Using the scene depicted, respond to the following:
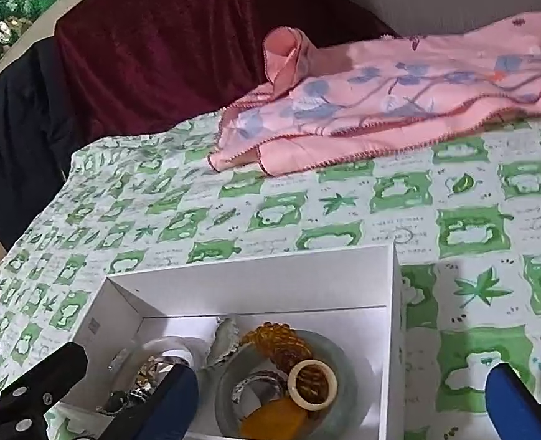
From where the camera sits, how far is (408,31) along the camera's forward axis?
0.602 metres

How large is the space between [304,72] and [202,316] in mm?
393

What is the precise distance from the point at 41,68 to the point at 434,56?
0.854 meters

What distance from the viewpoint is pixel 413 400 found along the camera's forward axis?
0.477ft

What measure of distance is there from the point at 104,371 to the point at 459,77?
1.339ft

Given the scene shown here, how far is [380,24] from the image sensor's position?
23.63 inches

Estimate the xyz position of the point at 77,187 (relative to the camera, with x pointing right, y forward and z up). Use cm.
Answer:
(-33.6, 60.2, 6.4)

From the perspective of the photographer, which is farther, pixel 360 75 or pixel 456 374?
pixel 360 75

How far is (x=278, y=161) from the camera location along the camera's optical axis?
1.109ft

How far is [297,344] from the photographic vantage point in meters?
0.174

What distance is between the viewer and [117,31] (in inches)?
21.58

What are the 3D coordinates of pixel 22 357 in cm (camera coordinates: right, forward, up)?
(-23.9, 28.7, -11.5)

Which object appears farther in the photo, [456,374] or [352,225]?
[352,225]

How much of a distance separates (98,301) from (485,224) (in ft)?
0.822

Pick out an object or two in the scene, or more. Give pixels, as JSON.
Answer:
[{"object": "amber bead strand", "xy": [272, 337]}]

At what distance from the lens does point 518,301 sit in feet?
0.519

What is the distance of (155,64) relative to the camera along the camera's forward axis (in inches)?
22.26

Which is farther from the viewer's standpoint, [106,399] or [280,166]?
[280,166]
